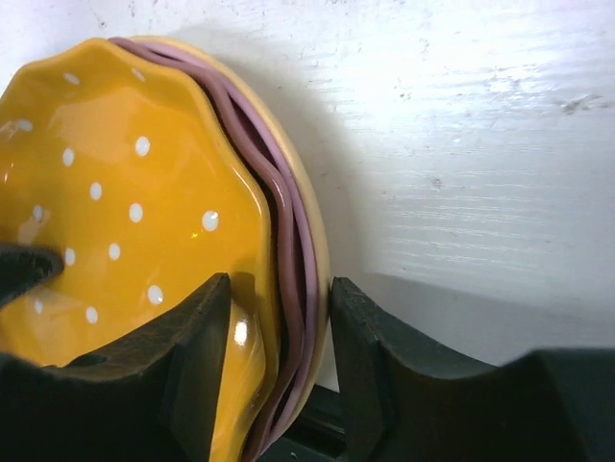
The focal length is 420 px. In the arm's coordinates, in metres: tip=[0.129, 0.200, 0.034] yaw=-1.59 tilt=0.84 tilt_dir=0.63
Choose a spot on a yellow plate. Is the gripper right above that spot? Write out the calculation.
Yellow plate: pixel (108, 178)
Going straight down, the gripper lands at: (278, 281)
Offset right in the image ~ -0.085 m
Offset up in the image ~ 0.032 m
Image right, in the arm's axes = (cos(yaw), sin(yaw)) = (cos(-1.59), sin(-1.59)) = (-0.019, -1.000)
Image up, in the arm's axes = (-sin(yaw), cos(yaw)) = (1.000, -0.019)
Move = offset right * image right + offset up * image up = -0.085 * (-0.019, -1.000) + 0.032 * (1.000, -0.019) = (0.034, 0.084) m
New position = tip + move = (0.129, 0.200) + (0.034, 0.084) = (0.163, 0.284) m
Length of the move = sqrt(0.034**2 + 0.084**2) = 0.091 m
Lined up (within 0.02 m)? 0.091 >= 0.02, so no
